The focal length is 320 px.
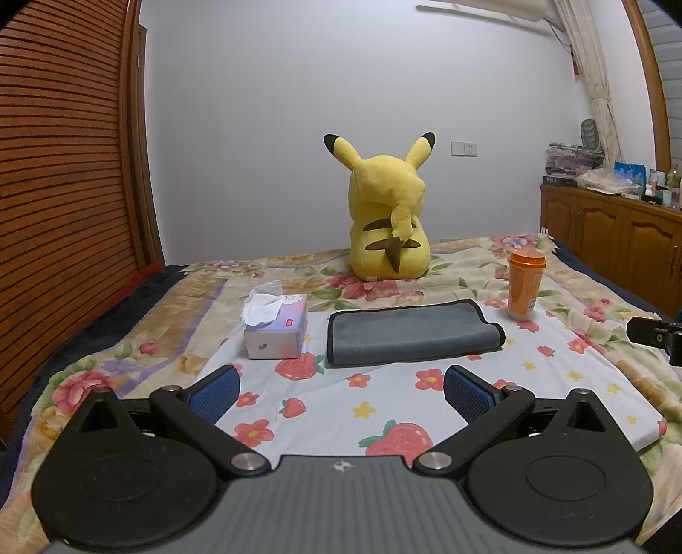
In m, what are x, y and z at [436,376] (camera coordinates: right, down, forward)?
(0.135, 0.118, 0.442)

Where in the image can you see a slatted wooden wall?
[64,191]

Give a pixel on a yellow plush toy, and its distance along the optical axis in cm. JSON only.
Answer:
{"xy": [390, 226], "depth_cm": 84.0}

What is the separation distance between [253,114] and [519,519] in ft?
6.375

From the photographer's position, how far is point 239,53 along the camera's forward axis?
1.393 meters

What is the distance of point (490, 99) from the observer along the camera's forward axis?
154.2cm

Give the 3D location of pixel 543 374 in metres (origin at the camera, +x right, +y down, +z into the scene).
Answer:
(0.303, 0.121, 0.404)

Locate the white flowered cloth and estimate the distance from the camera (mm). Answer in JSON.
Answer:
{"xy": [383, 400], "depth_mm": 401}

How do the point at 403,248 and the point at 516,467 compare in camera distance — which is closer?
the point at 516,467

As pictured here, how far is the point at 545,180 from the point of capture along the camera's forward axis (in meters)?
1.693

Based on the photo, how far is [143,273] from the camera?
0.833m

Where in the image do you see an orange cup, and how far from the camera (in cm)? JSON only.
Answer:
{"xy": [525, 283], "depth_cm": 54.2}

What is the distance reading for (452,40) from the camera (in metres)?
1.402

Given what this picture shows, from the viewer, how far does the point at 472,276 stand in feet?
2.855

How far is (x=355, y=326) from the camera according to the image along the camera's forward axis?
1.927 feet

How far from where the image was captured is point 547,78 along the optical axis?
144.0cm

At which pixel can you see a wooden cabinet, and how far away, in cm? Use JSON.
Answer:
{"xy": [614, 238], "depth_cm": 114.4}

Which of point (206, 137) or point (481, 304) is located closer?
point (481, 304)

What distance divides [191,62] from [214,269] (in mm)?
1480

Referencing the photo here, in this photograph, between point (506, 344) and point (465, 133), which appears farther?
point (465, 133)

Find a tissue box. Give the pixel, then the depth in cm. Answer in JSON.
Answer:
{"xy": [277, 330], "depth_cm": 49.5}

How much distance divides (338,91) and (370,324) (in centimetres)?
153.9

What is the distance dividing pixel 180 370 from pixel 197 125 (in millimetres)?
1661
